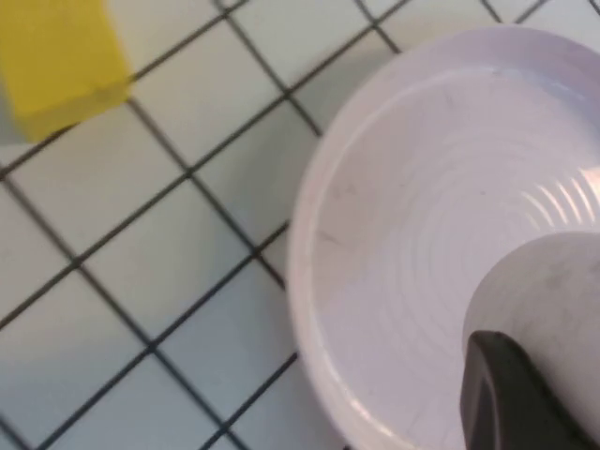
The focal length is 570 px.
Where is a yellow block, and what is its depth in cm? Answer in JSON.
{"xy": [62, 61], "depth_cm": 21.2}
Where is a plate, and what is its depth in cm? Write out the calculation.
Location: (393, 225)
Edges: (323, 404), (553, 36)
Size in the image = √((553 - 323)² + (404 - 36)²) = 434 px
Physical size ≈ 19.8 cm
Depth = focal length · physical size / size in the image = 570 · 19.8 / 434 = 26.0 cm
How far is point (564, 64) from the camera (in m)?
0.279
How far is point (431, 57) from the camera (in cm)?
26.1
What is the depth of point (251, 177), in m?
0.257
